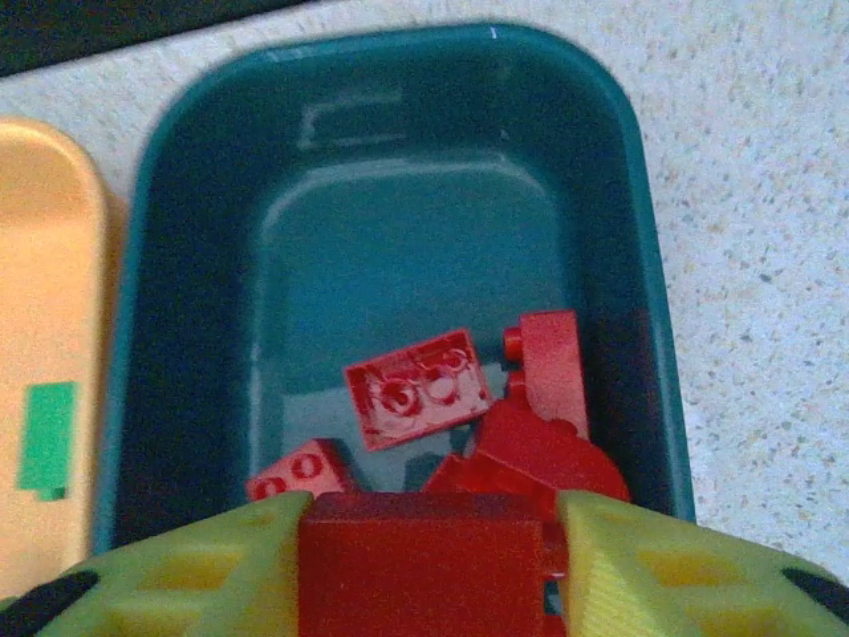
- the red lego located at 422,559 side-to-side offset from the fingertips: Left: 0.2 centimetres
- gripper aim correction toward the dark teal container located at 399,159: Left: 1.4 centimetres and up: 3.6 centimetres
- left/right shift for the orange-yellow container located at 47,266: Left: 18.0 centimetres
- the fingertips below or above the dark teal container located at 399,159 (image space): Below
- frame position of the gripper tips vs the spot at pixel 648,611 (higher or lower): Higher
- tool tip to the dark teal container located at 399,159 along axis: 16.7 centimetres
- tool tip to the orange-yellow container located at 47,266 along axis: 15.9 centimetres
